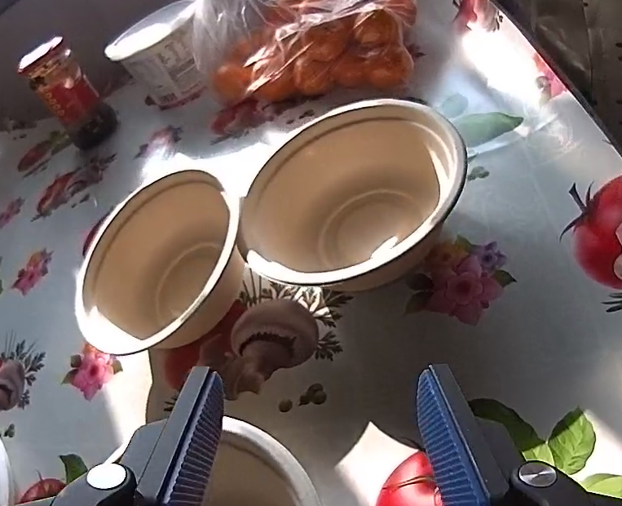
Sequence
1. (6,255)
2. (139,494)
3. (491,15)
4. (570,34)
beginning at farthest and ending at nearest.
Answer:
(570,34), (6,255), (491,15), (139,494)

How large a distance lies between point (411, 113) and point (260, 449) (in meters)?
0.198

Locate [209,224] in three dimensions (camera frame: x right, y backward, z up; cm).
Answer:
(-6.8, -33.1, 1.9)

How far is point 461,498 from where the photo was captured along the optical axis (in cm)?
8.1

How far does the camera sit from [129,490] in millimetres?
73

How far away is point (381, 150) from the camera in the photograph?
0.303 metres

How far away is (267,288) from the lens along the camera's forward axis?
0.308 metres

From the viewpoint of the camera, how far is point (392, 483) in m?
0.205

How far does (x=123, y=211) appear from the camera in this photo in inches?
13.17

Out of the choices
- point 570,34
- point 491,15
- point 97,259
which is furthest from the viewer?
point 570,34

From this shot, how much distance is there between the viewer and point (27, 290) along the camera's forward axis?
0.426 meters

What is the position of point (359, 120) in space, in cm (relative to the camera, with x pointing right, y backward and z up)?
(3.0, -30.1, 8.2)

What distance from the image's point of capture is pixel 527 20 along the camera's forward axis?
1.984 ft

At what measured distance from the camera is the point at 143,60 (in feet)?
1.612

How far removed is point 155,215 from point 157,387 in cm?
11.9

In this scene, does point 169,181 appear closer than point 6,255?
Yes

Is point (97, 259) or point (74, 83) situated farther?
point (74, 83)

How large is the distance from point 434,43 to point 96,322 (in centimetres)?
35.8

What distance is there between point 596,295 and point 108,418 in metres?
0.292

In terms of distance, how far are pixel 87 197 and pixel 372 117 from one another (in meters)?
0.331

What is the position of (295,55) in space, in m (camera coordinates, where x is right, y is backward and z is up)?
(-0.013, -0.405, 0.168)

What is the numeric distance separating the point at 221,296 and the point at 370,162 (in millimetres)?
124

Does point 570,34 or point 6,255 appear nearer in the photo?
point 6,255
